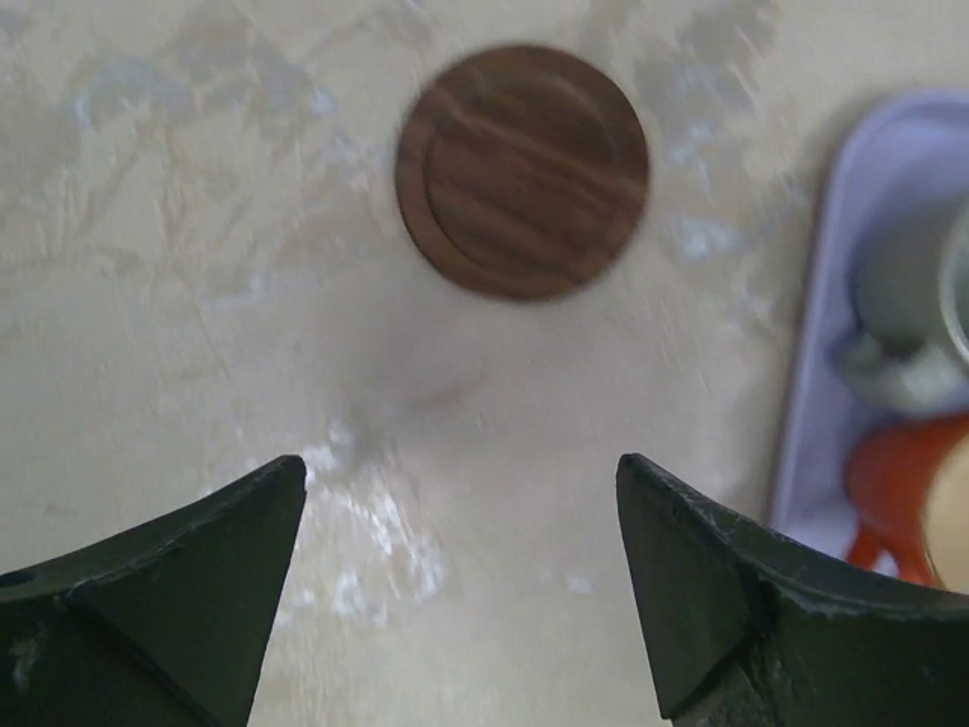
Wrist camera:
Q1. Measure the sideways offset of the brown round wooden coaster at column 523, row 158 from the jaws. [mm] Return JSON. Use signs: + is right.
A1. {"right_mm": 20}

Q2. From the tips of the fingers, how far is it to the lavender tray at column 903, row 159? [mm] Return JSON.
A2. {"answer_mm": 202}

Q3. How close are the fingertips to the light blue handled mug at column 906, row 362, distance-wise? [mm] Return JSON.
A3. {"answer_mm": 143}

